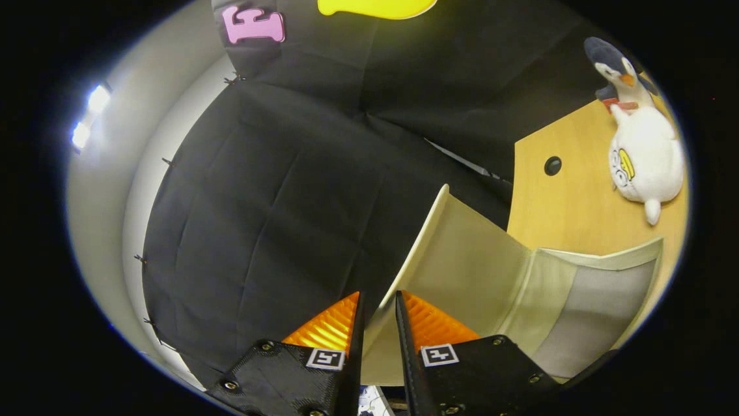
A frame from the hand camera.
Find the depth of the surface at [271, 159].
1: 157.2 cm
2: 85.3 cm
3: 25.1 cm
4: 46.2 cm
2
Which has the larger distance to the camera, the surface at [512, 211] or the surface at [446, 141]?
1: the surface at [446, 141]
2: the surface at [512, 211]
1
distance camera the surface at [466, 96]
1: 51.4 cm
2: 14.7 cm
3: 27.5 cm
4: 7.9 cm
1
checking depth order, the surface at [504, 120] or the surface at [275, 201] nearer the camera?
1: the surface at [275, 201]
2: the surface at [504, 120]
2
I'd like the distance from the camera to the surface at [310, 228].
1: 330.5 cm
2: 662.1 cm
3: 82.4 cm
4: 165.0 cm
3
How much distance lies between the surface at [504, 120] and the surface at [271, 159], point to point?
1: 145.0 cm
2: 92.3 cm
2
